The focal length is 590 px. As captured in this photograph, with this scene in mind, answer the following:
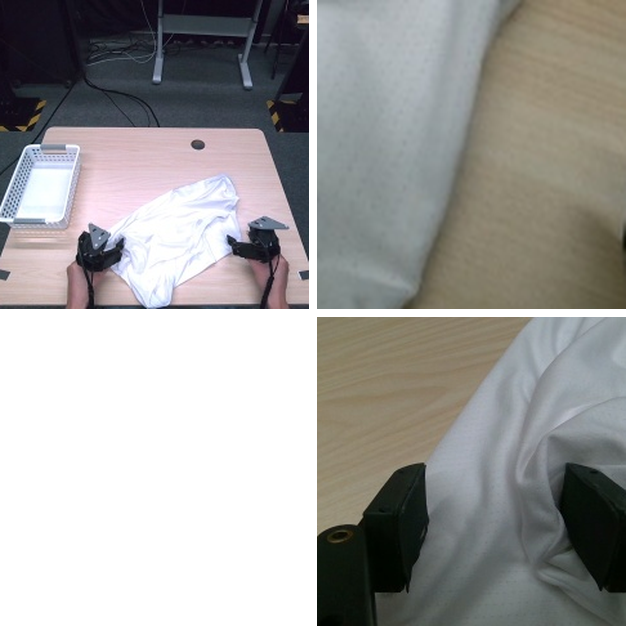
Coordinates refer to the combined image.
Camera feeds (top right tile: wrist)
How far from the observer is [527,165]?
0.404 feet

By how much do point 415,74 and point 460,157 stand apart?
17 millimetres

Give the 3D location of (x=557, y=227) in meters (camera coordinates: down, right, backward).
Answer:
(0.014, 0.016, -0.120)

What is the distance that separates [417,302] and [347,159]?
0.091 feet

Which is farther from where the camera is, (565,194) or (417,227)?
(565,194)

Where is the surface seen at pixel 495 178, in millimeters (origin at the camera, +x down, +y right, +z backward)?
(5, 4, -121)

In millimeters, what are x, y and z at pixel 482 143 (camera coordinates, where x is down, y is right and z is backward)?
(-2, 2, -118)

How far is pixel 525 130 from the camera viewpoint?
0.13 metres

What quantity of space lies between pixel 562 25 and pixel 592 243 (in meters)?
0.05

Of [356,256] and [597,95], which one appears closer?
[356,256]

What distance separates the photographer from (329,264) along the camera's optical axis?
9.1 centimetres

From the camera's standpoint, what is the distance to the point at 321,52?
0.10m

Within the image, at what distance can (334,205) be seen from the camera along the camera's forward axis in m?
0.09

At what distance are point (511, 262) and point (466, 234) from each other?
0.01 metres

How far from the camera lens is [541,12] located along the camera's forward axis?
138mm

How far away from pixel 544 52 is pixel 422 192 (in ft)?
0.18

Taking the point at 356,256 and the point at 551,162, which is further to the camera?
the point at 551,162

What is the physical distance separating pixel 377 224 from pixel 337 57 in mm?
32

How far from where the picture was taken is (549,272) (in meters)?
0.12

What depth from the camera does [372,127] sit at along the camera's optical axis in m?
0.10

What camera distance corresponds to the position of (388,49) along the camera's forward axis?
0.357ft
